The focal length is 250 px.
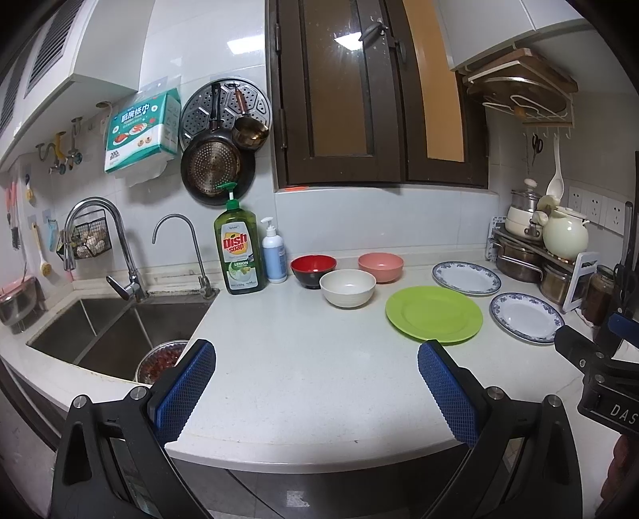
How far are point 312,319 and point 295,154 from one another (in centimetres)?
45.4

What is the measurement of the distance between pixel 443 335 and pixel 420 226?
0.387 m

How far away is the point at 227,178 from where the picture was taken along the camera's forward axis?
56.2 cm

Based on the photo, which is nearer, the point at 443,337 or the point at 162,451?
the point at 162,451

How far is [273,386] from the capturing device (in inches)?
13.03

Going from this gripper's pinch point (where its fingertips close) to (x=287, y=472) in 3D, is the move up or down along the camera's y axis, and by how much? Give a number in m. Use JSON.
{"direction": "down", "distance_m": 0.204}

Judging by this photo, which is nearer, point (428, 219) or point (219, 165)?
point (219, 165)

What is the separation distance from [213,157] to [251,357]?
0.486 meters

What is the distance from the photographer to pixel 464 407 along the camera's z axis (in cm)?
6.4

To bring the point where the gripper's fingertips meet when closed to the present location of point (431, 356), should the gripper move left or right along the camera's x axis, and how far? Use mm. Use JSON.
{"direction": "right", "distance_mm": 52}

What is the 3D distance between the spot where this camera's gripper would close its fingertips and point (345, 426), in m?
0.208

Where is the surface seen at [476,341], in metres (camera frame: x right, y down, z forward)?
(0.292, 0.129, 0.367)

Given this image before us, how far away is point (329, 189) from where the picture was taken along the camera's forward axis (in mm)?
627

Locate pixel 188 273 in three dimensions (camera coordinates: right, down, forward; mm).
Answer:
(-398, 8, 692)

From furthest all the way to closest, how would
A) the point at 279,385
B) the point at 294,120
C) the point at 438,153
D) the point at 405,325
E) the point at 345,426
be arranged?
the point at 438,153 → the point at 294,120 → the point at 405,325 → the point at 279,385 → the point at 345,426

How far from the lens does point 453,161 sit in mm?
650

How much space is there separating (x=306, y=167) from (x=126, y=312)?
694mm

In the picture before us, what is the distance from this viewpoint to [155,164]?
498 millimetres

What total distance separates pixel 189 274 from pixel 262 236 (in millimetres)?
280

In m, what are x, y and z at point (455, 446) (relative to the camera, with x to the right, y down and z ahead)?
(0.177, 0.223, 0.216)

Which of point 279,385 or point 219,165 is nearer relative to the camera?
point 279,385

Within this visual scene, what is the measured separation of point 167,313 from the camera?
624 mm

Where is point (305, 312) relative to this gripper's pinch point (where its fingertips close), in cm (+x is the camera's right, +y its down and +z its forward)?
(-2.4, 5.3, 38.7)

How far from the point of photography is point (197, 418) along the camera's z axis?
268 mm

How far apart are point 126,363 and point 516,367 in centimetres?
94.0

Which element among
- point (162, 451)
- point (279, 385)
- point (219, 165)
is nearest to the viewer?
point (162, 451)

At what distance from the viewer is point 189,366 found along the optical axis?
0.083 m
